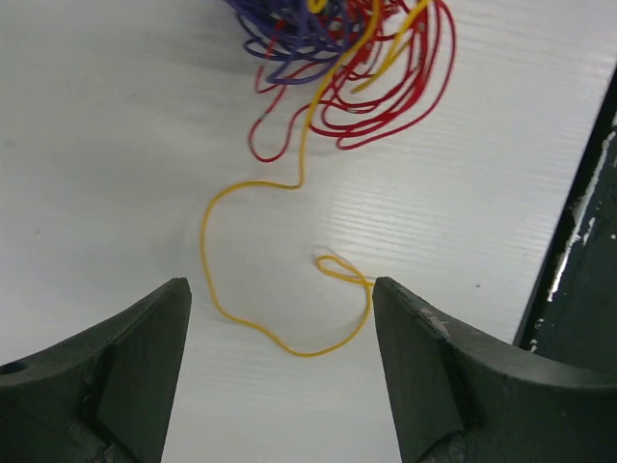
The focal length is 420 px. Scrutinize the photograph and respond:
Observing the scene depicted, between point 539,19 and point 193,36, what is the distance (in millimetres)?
162

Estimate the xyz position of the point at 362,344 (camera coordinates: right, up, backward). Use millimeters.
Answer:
(31, -65, -239)

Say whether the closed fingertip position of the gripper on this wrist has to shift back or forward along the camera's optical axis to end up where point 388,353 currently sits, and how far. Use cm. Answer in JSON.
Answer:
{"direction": "back", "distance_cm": 2.4}

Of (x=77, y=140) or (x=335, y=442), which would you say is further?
(x=335, y=442)

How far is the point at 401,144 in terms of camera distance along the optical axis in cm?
21.0

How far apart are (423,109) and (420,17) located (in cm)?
4.1

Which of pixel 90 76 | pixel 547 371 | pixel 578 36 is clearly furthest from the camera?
pixel 578 36

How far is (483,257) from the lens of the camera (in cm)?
23.3

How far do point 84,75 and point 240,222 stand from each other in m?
0.098

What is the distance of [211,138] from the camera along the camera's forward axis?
0.198 meters

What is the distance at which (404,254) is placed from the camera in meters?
0.227

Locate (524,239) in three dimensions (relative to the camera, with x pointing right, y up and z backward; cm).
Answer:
(11.8, -0.5, -23.3)

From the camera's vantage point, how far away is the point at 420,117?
20.7 cm

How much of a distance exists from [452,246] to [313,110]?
0.342 feet

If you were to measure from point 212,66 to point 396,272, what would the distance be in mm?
140

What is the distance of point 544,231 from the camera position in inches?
9.17

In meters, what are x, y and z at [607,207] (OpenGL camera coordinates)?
(0.161, 0.013, -0.232)

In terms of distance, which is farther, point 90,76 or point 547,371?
point 90,76

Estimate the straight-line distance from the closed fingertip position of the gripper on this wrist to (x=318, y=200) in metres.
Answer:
0.074

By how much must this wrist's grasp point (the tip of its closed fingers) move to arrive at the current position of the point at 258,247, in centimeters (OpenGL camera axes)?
(-1.6, 1.1, -6.7)

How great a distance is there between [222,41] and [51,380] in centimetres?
16.6

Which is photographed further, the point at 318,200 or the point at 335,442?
the point at 335,442

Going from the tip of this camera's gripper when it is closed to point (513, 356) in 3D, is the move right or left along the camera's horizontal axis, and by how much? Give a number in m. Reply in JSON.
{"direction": "right", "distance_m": 0.049}

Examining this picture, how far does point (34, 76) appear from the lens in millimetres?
181

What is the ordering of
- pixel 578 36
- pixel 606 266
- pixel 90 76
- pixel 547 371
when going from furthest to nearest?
pixel 606 266, pixel 578 36, pixel 90 76, pixel 547 371

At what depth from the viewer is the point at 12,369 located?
0.231 feet

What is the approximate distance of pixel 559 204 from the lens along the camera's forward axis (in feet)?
0.753
